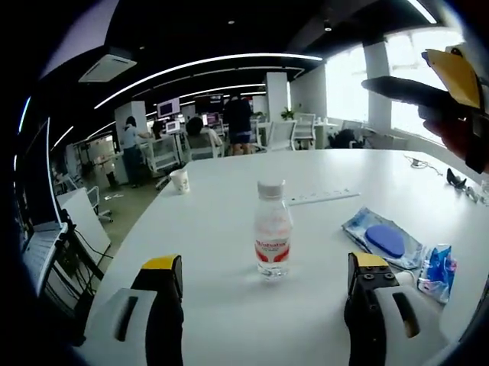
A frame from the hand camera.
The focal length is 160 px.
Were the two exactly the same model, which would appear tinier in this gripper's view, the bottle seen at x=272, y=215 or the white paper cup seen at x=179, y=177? the white paper cup
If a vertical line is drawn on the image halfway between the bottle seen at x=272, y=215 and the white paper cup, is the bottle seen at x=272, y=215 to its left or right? right
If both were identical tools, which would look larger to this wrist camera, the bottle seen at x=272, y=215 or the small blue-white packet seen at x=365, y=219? the bottle
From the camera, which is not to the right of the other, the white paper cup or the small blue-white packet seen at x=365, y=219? the white paper cup
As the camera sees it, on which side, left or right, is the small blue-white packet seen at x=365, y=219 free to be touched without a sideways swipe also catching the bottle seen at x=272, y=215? right
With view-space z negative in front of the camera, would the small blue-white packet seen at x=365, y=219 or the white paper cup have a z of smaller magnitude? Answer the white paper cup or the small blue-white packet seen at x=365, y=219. the small blue-white packet
